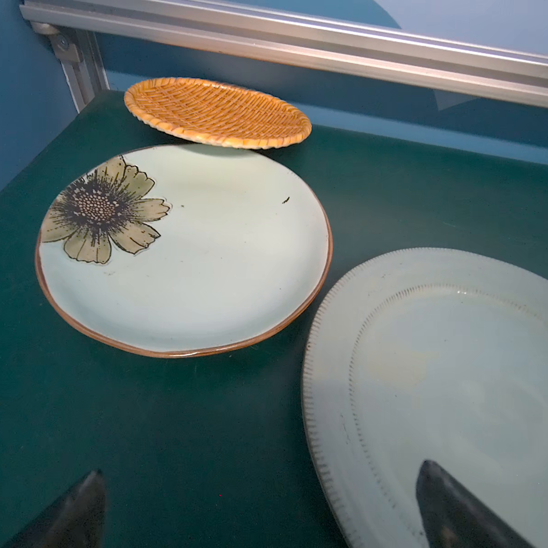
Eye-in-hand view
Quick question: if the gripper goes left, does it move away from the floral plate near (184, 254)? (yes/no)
No
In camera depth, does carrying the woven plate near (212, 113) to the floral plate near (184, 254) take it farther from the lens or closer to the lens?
closer
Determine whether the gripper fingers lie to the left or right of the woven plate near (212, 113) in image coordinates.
right
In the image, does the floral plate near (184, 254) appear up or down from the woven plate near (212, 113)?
down
